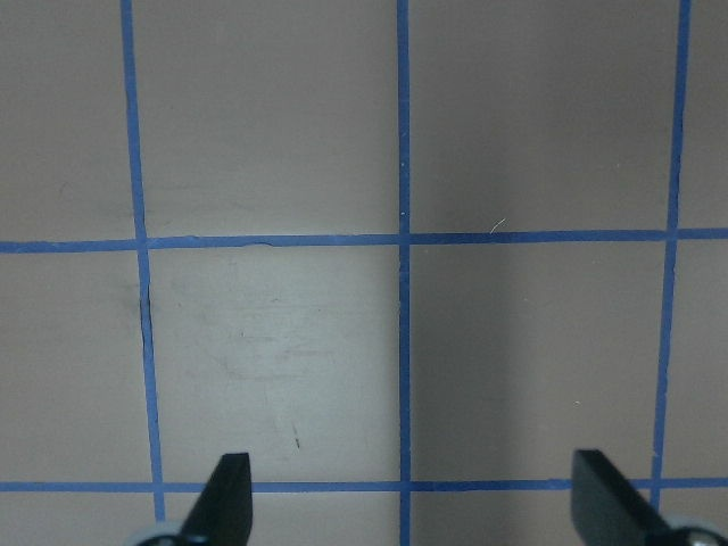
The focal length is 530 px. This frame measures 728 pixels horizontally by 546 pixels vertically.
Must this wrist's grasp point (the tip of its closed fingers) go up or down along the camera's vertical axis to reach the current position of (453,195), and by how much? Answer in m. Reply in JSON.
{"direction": "up", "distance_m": 0.128}

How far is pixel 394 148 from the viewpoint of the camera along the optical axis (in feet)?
1.540

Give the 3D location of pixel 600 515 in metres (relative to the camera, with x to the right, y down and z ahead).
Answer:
(0.056, 0.059, 0.128)

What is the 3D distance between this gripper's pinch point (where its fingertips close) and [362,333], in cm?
33.1

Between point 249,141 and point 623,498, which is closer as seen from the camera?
point 623,498

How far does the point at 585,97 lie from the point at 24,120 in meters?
0.500

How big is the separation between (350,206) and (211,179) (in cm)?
12.9

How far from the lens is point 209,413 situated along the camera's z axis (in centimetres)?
50.3

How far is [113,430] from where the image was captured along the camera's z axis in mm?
507

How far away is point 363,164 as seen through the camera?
47.2 cm

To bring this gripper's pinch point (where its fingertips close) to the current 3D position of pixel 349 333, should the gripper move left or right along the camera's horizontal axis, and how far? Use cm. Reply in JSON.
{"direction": "left", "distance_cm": 3.0}

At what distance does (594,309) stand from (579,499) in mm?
375

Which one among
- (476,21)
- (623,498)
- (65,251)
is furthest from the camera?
(65,251)

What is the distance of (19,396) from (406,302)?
15.06 inches

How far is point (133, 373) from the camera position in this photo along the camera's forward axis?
0.499 m

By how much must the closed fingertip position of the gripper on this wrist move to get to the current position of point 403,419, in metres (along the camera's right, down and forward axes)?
(0.021, 0.081, 0.340)

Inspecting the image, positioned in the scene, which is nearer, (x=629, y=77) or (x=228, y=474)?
(x=228, y=474)

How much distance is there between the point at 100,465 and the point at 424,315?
34.8 cm

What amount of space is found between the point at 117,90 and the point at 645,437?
22.91 inches

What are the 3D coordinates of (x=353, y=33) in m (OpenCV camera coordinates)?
(-0.014, -0.208, 0.458)

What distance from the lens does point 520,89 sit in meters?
0.461

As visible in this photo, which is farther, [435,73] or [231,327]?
[231,327]

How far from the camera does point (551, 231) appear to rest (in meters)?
0.476

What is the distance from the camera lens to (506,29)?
1.493ft

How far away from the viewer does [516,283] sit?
0.482 meters

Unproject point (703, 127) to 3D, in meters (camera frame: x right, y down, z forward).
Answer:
(0.295, -0.128, 0.463)

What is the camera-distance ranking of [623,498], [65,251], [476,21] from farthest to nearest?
[65,251] → [476,21] → [623,498]
